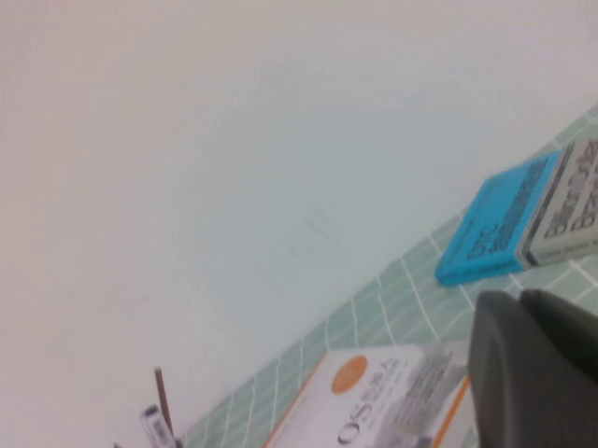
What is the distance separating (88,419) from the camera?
89.3cm

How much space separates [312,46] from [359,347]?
0.37m

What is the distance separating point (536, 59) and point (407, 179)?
21.3 cm

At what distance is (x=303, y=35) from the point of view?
0.70 metres

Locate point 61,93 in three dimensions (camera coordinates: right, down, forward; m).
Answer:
(-0.296, -0.176, 0.731)

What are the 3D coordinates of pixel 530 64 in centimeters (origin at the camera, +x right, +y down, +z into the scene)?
(29.6, -20.6, 70.6)

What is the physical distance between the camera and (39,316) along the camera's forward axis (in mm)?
835

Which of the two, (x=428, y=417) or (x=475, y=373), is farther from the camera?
(x=428, y=417)

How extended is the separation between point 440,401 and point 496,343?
0.39 meters

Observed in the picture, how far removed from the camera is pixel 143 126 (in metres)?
0.74

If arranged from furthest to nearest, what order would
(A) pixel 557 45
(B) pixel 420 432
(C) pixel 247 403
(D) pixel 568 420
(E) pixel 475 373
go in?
(C) pixel 247 403 → (A) pixel 557 45 → (B) pixel 420 432 → (E) pixel 475 373 → (D) pixel 568 420

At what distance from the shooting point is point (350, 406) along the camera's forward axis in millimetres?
557

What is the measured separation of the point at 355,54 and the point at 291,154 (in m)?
0.15

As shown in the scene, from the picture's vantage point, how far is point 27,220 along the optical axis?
30.98 inches

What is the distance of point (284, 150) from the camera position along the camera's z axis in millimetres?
746

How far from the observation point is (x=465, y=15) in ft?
2.27

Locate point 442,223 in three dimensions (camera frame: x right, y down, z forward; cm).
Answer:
(20.6, -0.9, 77.4)

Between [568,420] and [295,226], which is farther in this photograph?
[295,226]

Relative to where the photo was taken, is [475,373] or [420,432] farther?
[420,432]

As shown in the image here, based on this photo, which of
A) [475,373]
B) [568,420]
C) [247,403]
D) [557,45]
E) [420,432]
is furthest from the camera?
[247,403]

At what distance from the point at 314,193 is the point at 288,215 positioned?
4.7cm

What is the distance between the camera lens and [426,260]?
0.72 metres

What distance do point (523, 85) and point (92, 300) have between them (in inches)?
25.84
